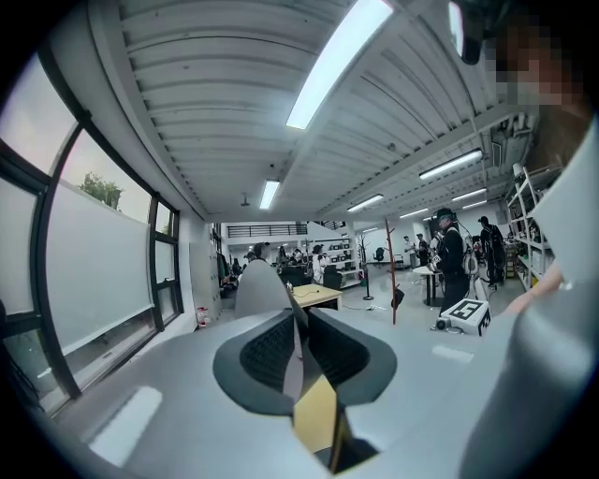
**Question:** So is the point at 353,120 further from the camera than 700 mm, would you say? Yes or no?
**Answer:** Yes.

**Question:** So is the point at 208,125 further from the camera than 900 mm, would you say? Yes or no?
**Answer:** Yes.

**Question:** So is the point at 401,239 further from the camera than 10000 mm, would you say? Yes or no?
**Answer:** No.

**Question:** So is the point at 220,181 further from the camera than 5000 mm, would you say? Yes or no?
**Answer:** No.

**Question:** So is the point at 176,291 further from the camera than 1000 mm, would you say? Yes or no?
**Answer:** Yes.

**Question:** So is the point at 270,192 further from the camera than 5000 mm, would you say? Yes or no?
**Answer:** No.

